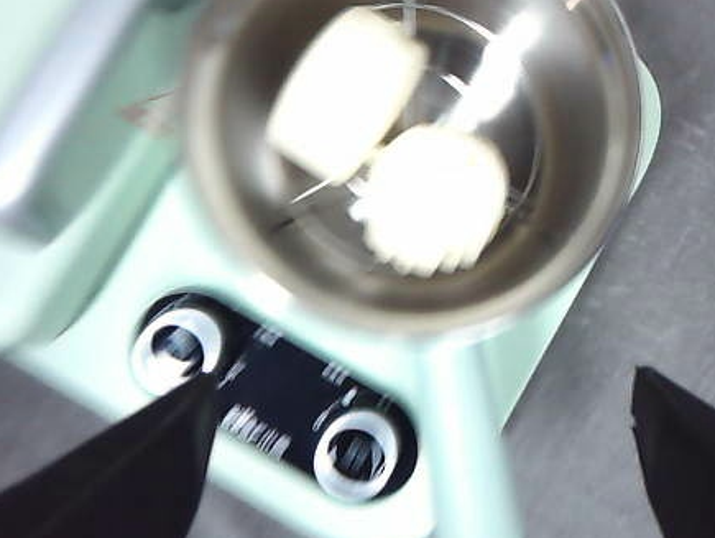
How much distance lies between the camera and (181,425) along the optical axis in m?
0.110

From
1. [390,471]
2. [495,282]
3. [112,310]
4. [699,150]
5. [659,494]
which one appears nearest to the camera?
[659,494]

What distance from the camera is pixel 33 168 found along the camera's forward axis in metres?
0.269

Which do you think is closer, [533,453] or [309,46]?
[309,46]

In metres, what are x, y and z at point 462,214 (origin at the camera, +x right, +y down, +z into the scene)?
(0.037, -0.019, 0.260)

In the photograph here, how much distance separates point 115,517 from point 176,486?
0.051 ft

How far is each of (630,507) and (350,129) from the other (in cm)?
24.7

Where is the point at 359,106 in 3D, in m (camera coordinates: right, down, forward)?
(0.000, -0.056, 0.253)

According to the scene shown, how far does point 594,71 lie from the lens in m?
0.241

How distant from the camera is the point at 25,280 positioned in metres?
0.304

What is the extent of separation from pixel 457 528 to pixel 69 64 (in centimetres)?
20.9

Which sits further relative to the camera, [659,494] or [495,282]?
[495,282]

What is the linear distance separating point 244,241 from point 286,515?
0.461ft

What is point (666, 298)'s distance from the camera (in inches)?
14.53

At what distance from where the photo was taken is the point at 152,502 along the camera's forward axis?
0.339ft

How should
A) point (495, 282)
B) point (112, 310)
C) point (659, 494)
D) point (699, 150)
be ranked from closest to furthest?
1. point (659, 494)
2. point (495, 282)
3. point (112, 310)
4. point (699, 150)

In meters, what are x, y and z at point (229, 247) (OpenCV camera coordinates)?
(-0.041, -0.007, 0.246)

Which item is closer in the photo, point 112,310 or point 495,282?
point 495,282

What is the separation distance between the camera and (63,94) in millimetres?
265

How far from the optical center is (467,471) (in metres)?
0.261

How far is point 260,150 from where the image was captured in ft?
0.875

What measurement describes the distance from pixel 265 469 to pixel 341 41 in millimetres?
184

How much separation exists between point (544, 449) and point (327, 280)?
183 mm
